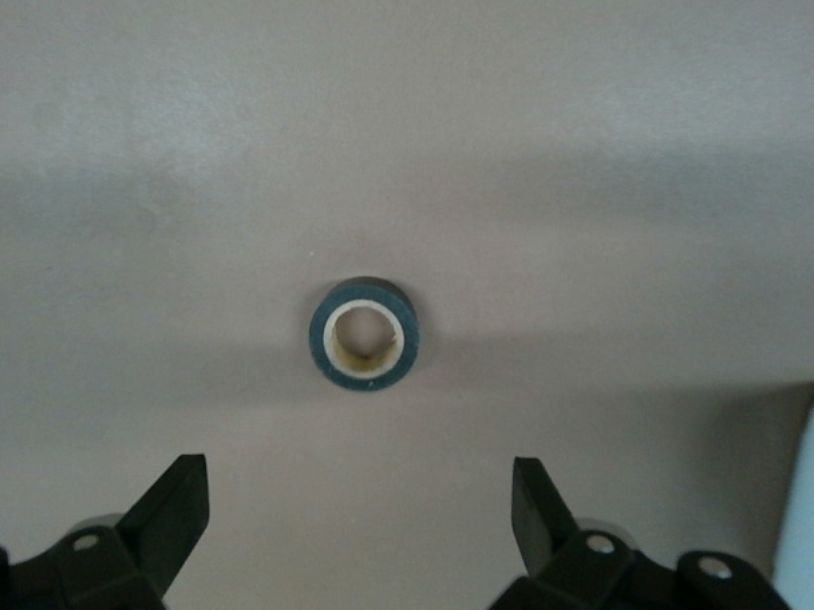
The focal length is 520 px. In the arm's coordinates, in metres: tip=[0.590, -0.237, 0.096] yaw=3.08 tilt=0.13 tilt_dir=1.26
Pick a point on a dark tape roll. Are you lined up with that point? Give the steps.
Dark tape roll: at (368, 333)
Going straight down, the gripper lands at: (376, 385)
Error right in the image ≈ -0.004 m
Error up in the image ≈ 0.021 m
Image right, in the arm's axes = (cos(yaw), sin(yaw)) = (cos(3.08), sin(3.08)) = (-0.998, 0.062)
Image up, in the arm's axes = (-sin(yaw), cos(yaw)) = (-0.062, -0.998)
Move = error right * image right + error up * image up = -0.004 * (-0.998, 0.062) + 0.021 * (-0.062, -0.998) = (0.003, -0.021) m
New position = tip + move = (0.590, -0.237) + (0.003, -0.021) = (0.593, -0.258) m
Length of the move = sqrt(0.003^2 + (-0.021)^2) = 0.021 m
Lined up (within 0.02 m)? 0.021 >= 0.02, so no
